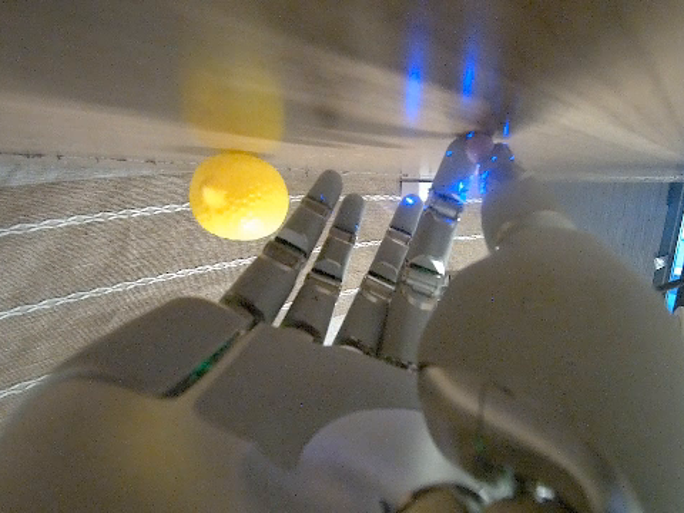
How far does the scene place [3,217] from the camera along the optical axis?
1.573 ft

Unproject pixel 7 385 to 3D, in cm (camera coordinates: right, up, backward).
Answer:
(-47.5, -17.3, -51.2)

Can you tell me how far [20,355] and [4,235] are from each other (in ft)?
0.528

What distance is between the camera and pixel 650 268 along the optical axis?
125.1 centimetres

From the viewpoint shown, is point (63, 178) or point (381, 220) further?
point (381, 220)

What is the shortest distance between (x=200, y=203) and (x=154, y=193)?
0.416 metres

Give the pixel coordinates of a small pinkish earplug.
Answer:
(485,147)

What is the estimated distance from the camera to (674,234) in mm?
1198

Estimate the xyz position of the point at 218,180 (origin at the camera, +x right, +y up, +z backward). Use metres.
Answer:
(-0.073, 0.042, -0.205)

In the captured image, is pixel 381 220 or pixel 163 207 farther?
pixel 381 220

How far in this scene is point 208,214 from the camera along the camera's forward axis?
20.5 cm

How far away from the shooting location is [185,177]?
576 mm

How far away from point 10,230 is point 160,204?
17.3cm

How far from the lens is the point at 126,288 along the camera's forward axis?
1.830 ft

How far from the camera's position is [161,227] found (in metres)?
0.569

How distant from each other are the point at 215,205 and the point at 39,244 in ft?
1.504

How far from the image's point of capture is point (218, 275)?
2.039ft

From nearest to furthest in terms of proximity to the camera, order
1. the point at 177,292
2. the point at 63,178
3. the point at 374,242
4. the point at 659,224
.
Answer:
the point at 63,178
the point at 177,292
the point at 374,242
the point at 659,224
